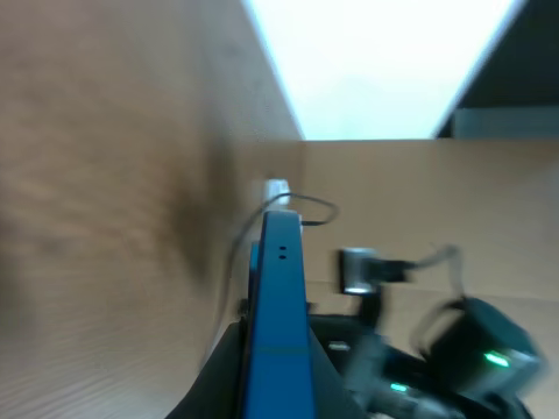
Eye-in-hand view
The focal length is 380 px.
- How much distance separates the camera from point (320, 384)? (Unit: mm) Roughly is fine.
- Looking through the camera, point (320, 384) is about 64 millimetres away.
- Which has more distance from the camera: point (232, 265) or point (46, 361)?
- Comparing how far point (46, 361) and point (232, 265) are from the camera, the farther is point (232, 265).
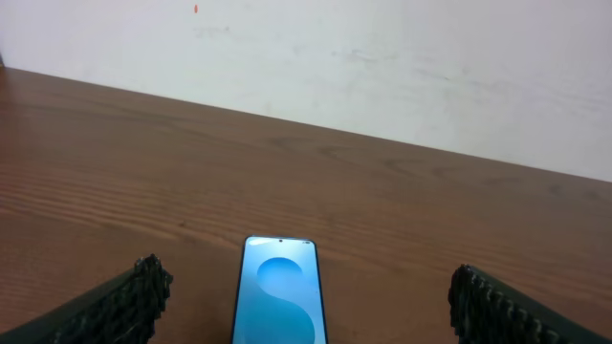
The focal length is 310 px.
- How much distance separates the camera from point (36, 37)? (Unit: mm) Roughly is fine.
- Looking through the camera, point (36, 37) is about 537 millimetres away.
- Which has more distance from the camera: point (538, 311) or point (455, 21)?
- Comparing how far point (455, 21) and point (538, 311) are from the camera, the farther is point (455, 21).
